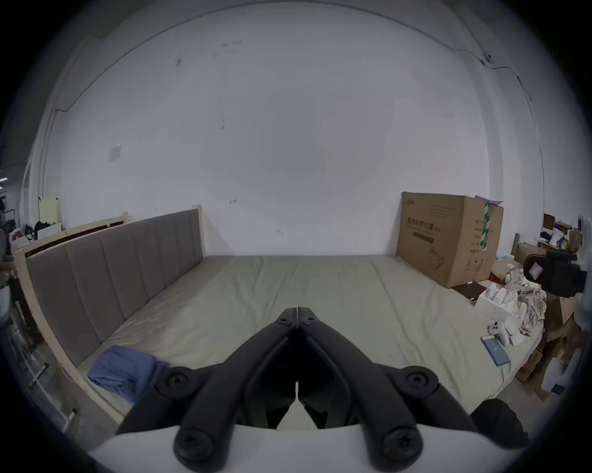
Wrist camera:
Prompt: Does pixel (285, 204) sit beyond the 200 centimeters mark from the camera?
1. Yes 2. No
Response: 2. No

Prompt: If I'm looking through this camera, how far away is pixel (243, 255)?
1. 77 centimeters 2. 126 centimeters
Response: 2. 126 centimeters

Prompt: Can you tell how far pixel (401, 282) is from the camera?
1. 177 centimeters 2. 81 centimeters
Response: 2. 81 centimeters

